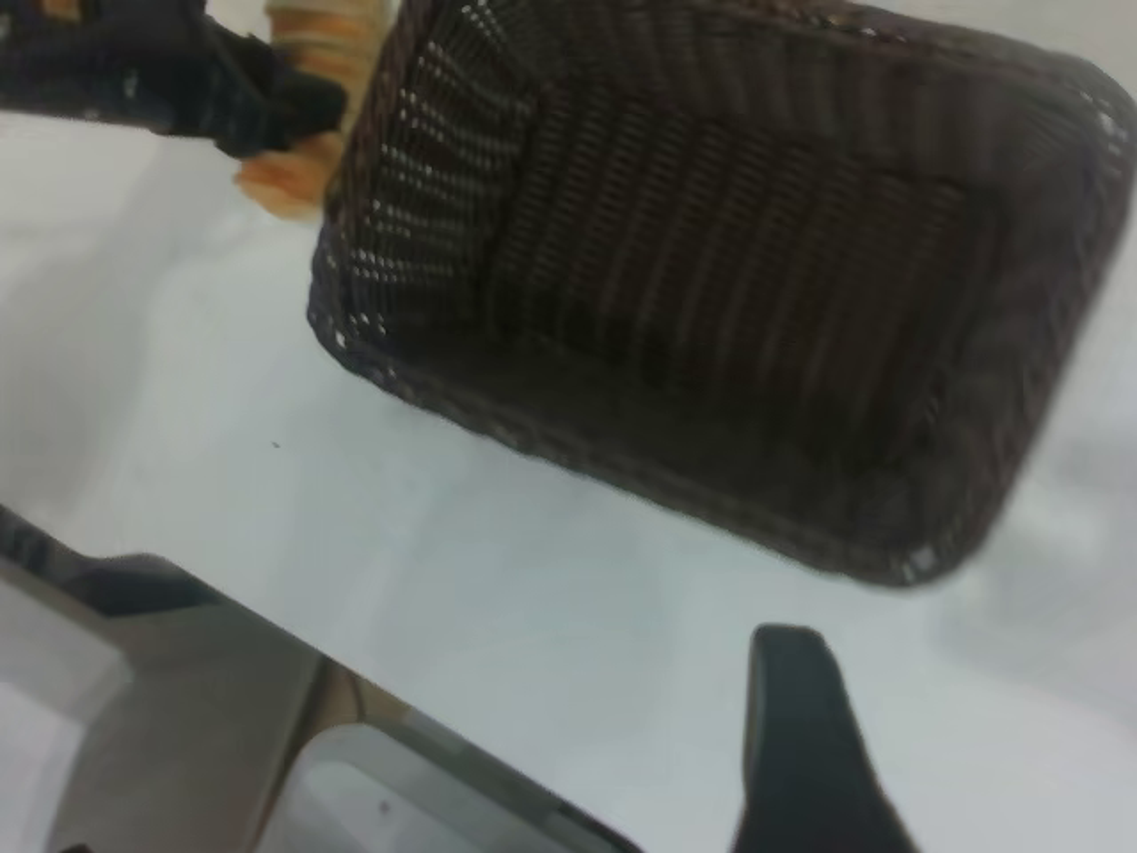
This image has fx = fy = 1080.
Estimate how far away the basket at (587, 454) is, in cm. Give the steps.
Physical size ~ 29.3 cm
Edges: (368, 93), (1069, 360)
Size in the image = sqrt((1069 - 368)**2 + (360 - 93)**2) = 750 px
Depth = focal length * physical size / size in the image = 1080 * 29.3 / 750 = 42.2 cm
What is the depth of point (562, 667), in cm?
52.6
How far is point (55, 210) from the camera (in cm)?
66.3
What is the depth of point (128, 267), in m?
0.639
